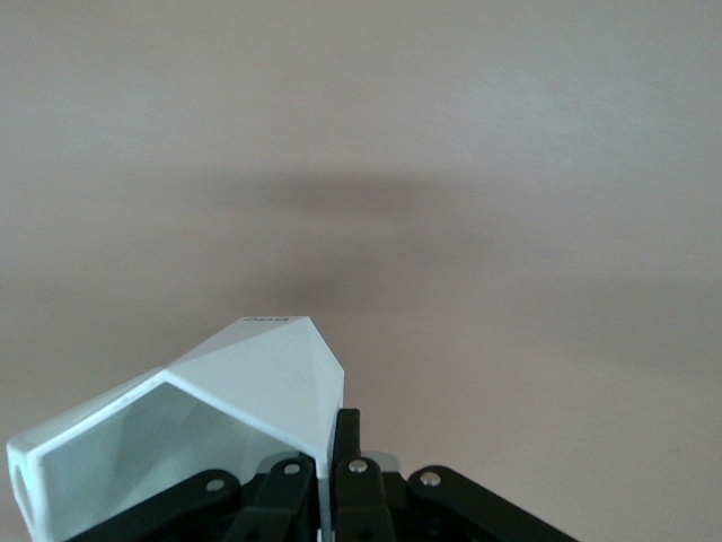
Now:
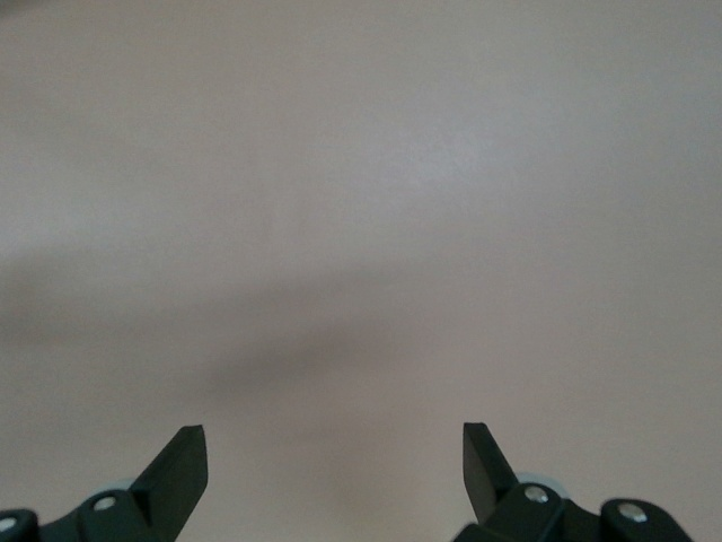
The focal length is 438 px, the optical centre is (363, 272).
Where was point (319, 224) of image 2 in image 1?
[365, 206]
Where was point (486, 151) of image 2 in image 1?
[673, 160]
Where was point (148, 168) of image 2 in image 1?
[136, 59]
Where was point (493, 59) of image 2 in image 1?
out of view
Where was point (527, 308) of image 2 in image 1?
[642, 415]
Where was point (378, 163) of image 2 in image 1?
[482, 134]
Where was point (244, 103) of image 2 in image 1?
out of view
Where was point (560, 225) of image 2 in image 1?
out of view
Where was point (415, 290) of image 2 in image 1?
[481, 341]
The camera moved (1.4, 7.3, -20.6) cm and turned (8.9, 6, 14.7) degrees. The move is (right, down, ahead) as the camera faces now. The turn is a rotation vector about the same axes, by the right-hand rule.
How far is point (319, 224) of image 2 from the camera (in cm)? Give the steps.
Same point in image 1: (365, 206)
Lens distortion: small
With the camera's turn undone = (365, 206) rotated by (-8.9, -6, -14.7) degrees = (312, 281)
Disparity in y = 281 − 224 = 57 px
Pixels from centre = 281 − 272 = 9 px
Depth = (focal length × move down − pixels from centre × move ahead) ÷ disparity = (438 × 7.3 − 9 × (-20.6)) ÷ 57 = (3197.4 − (-185.4)) ÷ 57 = 3382.8 ÷ 57 = 59.3 cm
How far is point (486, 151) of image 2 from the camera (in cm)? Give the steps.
Same point in image 1: (673, 160)
Lens distortion: small
With the camera's turn undone = (673, 160) rotated by (-8.9, -6, -14.7) degrees = (573, 172)
Disparity in x = 573 − 486 = 87 px
Pixels from centre = 573 − 363 = 210 px
Depth = (focal length × move right − pixels from centre × move ahead) ÷ disparity = (438 × 1.4 − 210 × (-20.6)) ÷ 87 = (613.2 − (-4326)) ÷ 87 = 4939.2 ÷ 87 = 56.8 cm
